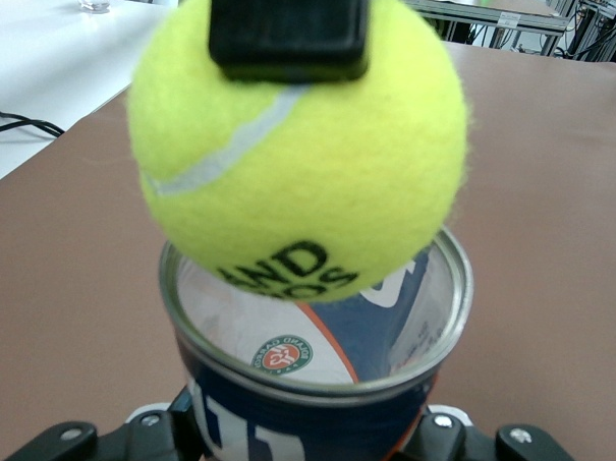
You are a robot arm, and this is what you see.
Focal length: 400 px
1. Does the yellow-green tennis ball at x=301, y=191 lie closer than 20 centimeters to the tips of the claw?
Yep
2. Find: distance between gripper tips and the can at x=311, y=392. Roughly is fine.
9 centimeters
